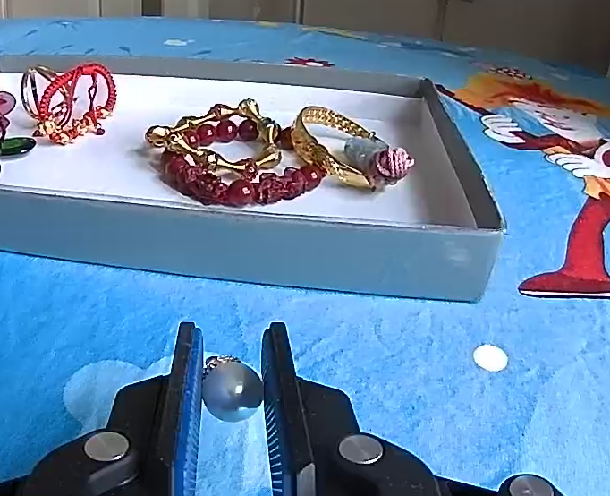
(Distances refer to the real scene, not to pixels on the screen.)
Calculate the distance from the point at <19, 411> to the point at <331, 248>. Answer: 11.5 centimeters
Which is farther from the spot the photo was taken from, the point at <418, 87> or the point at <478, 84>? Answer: the point at <478, 84>
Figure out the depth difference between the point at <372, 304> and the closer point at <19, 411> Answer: 5.8 centimeters
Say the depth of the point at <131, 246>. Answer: 19.4 centimeters
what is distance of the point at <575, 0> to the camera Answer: 74.0 centimeters
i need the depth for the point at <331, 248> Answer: 19.0 centimeters
